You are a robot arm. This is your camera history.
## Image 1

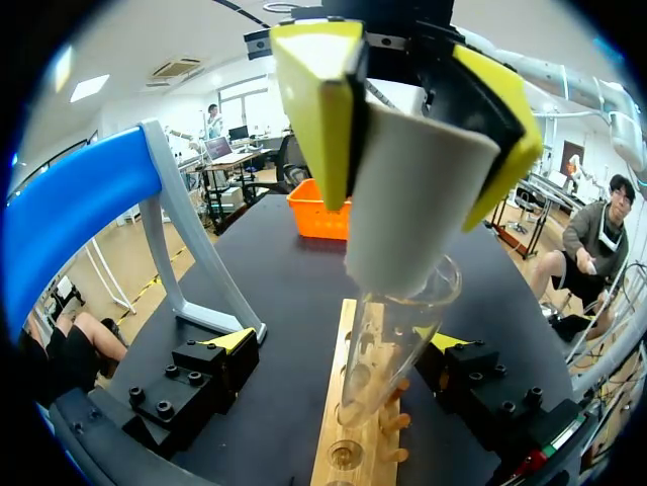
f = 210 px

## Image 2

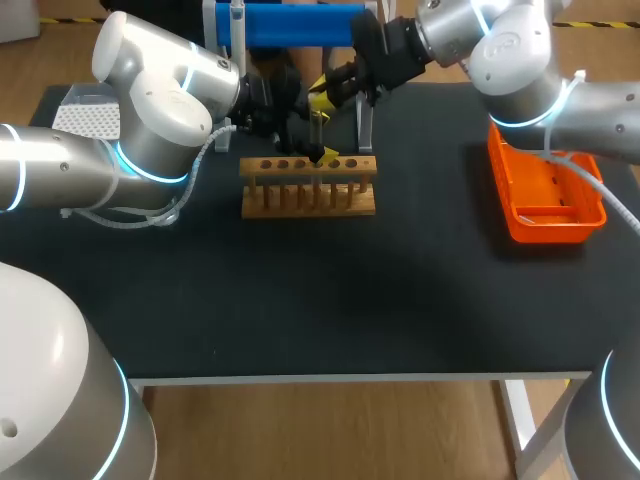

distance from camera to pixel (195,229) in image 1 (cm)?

17.1

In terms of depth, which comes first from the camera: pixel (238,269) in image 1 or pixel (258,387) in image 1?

pixel (258,387) in image 1

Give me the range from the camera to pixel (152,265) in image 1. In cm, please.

161.5

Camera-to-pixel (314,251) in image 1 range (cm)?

41.0

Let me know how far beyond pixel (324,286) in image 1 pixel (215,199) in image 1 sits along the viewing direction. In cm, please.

183.6

